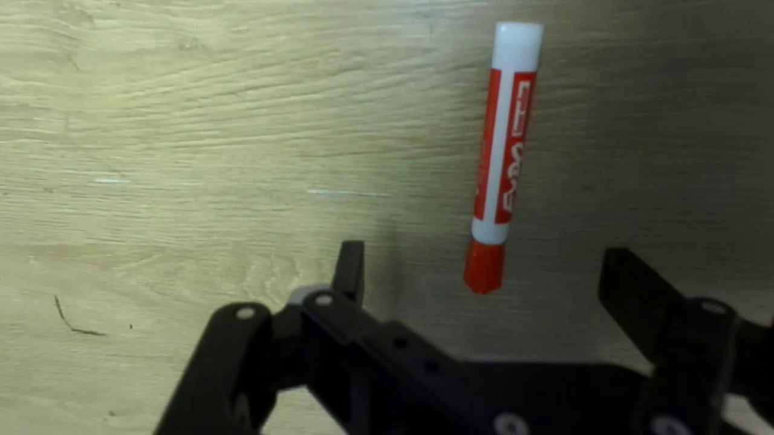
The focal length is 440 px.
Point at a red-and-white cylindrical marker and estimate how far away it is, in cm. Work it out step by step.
Location: (500, 157)
Endpoints: (481, 154), (521, 160)
Size in pixels = sqrt((521 - 481)^2 + (160 - 154)^2) = 40 px
Physical size ≈ 1.7 cm
Distance = focal length * physical size / size in pixels = 440 * 1.7 / 40 = 18.7 cm
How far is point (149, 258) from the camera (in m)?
0.26
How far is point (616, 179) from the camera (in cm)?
19.6
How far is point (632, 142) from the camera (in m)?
0.19
